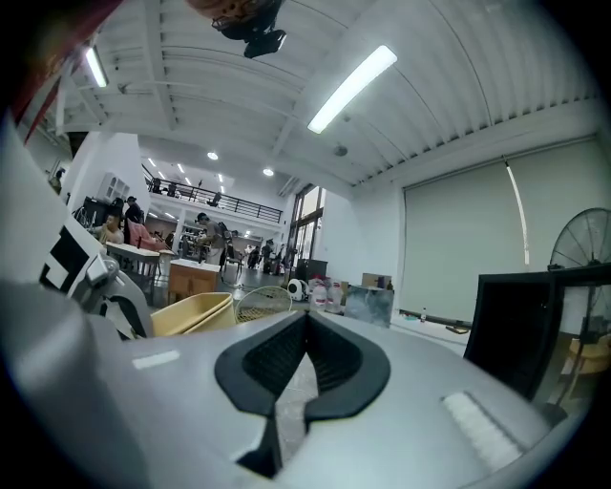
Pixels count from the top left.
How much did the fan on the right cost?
Can't tell from the photo.
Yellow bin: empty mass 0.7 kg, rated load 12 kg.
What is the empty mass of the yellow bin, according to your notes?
0.7 kg
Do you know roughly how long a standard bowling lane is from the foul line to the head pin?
It is about 18.3 metres, or 60 feet, from the foul line to the head pin.
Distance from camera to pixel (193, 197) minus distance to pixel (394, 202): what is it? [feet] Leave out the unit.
12.4
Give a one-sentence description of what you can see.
A wide fisheye view past a gripper's black fingers shows a large white room with a corrugated ceiling, bright lights, a railed upper level, several people in the background, a yellow bin and a fan on the right.
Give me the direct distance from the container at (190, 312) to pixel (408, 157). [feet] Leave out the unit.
10.0
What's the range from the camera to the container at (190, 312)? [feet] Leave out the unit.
0.7
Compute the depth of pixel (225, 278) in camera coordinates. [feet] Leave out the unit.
11.0
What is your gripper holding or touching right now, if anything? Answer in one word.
Nothing
